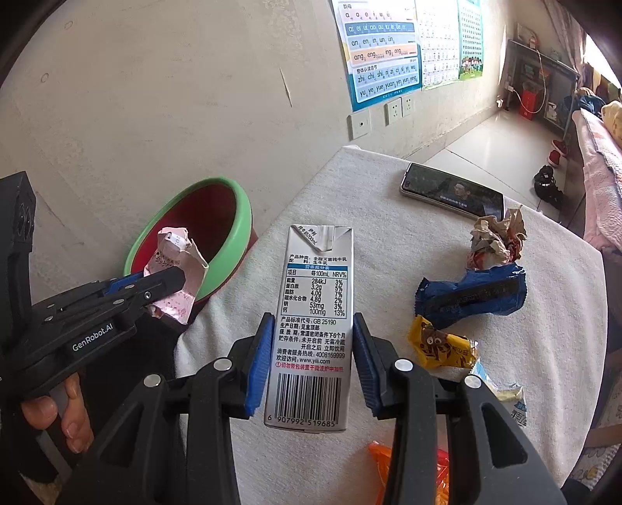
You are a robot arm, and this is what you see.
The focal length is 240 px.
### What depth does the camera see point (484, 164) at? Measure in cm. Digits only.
93.9

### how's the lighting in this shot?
it's fairly bright, with daylight coming in from the upper right.

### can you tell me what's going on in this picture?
black robotic grippers are reaching over a table with a pale cloth, where a drink carton, a phone and some crumpled wrappers are lying, with a green-rimmed bin off to the left.

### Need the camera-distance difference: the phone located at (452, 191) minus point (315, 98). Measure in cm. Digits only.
-22.7

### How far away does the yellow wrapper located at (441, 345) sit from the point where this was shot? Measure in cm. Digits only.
17.7

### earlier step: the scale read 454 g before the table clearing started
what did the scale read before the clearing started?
it read 454 g.

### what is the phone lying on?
the cloth-covered table

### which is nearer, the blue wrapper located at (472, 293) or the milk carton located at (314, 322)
milk carton

